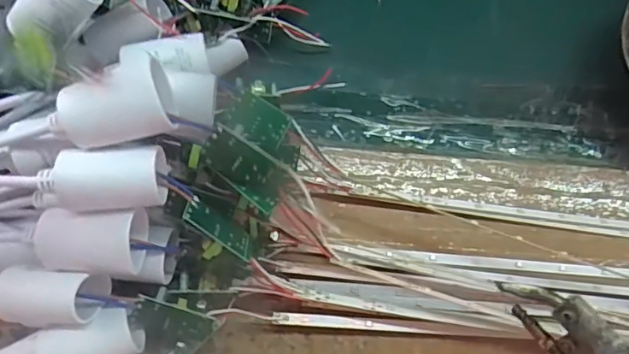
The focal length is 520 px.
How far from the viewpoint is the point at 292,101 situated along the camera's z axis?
335mm

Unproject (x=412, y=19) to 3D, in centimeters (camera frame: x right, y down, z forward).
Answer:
(6.7, -10.8, 35.8)

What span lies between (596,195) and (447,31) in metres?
0.14

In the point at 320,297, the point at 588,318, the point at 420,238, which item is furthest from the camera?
the point at 420,238

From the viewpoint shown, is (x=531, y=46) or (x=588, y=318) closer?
(x=588, y=318)

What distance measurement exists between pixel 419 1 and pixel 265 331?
9.52 inches

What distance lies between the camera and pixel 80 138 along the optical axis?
0.22 meters

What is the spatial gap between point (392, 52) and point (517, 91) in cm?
8.6

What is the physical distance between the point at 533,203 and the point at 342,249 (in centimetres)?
11.8

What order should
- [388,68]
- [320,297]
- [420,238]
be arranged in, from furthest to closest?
[388,68], [420,238], [320,297]

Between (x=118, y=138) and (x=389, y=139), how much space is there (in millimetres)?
169

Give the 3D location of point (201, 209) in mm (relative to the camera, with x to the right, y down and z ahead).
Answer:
(-55, 15, 251)

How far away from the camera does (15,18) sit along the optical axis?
0.837 ft

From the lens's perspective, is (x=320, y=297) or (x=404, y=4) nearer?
(x=320, y=297)

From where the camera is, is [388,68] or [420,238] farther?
[388,68]

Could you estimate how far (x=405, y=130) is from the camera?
1.089ft

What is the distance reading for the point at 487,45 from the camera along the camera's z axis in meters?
0.35

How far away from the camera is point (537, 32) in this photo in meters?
0.36

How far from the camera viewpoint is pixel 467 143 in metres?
0.33

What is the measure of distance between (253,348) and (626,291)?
8.47 inches

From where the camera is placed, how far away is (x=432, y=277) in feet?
0.97

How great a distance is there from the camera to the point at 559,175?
1.054 feet

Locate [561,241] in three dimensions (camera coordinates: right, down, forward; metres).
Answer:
(0.145, 0.038, 0.308)
